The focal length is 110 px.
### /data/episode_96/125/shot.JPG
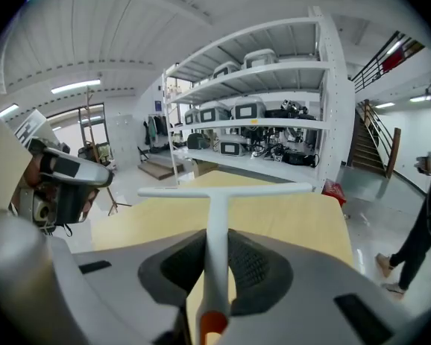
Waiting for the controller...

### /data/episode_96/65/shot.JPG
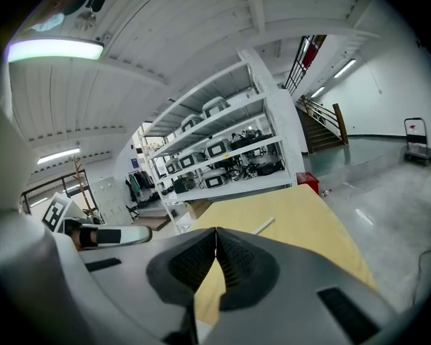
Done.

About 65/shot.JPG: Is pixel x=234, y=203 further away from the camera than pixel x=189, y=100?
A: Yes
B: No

B

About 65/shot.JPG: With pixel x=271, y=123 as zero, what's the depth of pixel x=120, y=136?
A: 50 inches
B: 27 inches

A

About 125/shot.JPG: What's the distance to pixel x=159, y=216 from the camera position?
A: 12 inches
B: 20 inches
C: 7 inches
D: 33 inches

A

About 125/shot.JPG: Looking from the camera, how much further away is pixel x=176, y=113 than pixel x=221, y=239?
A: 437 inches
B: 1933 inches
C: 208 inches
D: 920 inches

C

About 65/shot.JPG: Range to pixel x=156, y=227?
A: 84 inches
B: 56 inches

A

